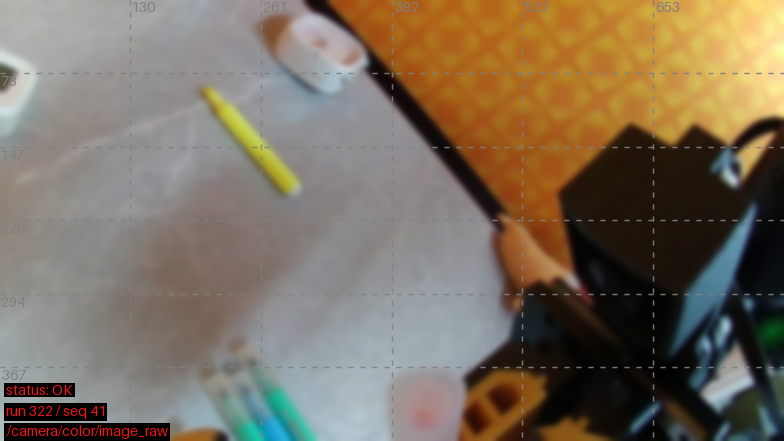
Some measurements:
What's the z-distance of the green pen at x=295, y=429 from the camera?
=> 29.2 centimeters
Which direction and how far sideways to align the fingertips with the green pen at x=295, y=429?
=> 3.5 centimeters to the left
